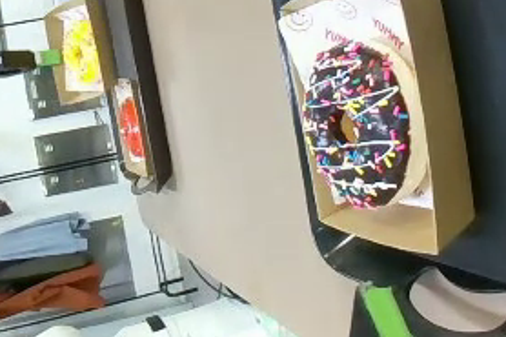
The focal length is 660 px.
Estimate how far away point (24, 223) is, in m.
4.528
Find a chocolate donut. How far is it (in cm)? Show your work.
Pixel: (357, 121)
Opposite edges: (356, 44), (356, 206)
Apparent span = 206 - 44 = 162 px
Actual span ~ 8.9 cm
Distance = focal length * actual span / apparent span = 660 * 8.9 / 162 = 36.3 cm
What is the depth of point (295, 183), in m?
0.531
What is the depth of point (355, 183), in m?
0.352
